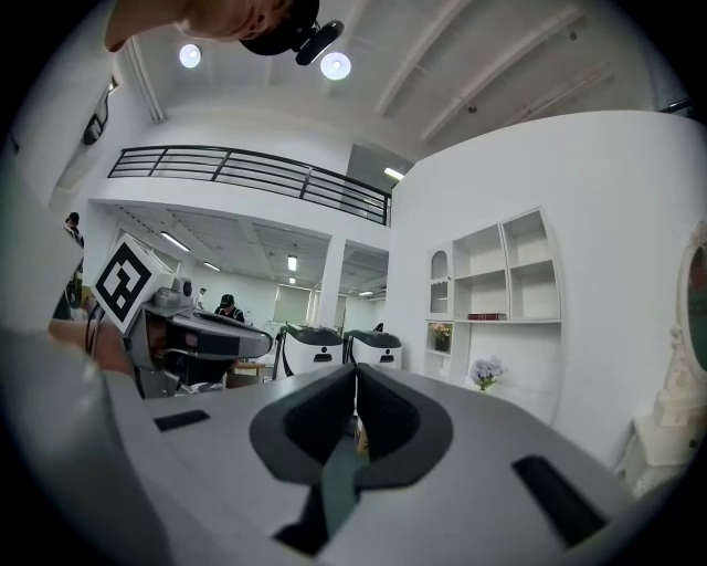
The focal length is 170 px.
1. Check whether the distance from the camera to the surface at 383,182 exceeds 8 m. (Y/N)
N.
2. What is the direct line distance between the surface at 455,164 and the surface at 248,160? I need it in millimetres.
3232 mm.
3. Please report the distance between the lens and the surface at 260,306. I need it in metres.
6.238 m.
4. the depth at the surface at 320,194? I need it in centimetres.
268.2 cm.
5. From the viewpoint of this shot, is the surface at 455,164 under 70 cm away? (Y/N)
N.
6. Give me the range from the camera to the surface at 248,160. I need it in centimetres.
222.9 cm.
